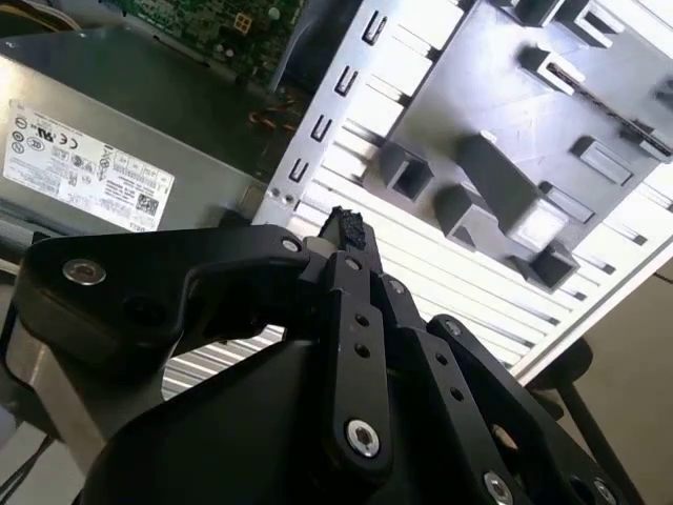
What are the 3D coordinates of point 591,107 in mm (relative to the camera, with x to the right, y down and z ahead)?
(206, -116, 332)

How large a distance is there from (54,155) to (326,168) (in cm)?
21.3

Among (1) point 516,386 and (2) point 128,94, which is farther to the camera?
(2) point 128,94

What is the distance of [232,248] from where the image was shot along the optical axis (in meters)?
0.098

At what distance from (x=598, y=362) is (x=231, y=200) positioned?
6.134 ft

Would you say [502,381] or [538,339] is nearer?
[502,381]

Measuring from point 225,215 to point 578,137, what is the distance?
0.985ft

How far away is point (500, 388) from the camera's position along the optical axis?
9.8 cm

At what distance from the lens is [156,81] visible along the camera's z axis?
0.244m

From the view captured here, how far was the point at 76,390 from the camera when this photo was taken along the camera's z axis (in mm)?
63

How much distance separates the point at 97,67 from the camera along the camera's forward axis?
8.58 inches

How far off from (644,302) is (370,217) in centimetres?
155.4

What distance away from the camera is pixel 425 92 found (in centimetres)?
33.0

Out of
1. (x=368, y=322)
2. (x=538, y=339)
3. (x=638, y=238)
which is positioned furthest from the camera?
(x=538, y=339)

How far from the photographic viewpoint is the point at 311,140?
0.182 m

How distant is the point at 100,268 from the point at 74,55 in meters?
0.202

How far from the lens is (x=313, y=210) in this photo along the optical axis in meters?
0.390

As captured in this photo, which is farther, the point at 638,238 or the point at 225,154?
the point at 638,238

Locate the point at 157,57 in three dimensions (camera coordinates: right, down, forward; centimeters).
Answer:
(-12.1, -13.1, 27.9)

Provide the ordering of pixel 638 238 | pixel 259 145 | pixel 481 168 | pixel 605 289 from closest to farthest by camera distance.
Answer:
pixel 259 145
pixel 481 168
pixel 638 238
pixel 605 289

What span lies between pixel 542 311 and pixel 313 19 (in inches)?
15.87

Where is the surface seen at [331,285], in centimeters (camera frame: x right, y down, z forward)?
(-0.1, 0.8, 10.4)

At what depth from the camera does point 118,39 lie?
0.269 meters
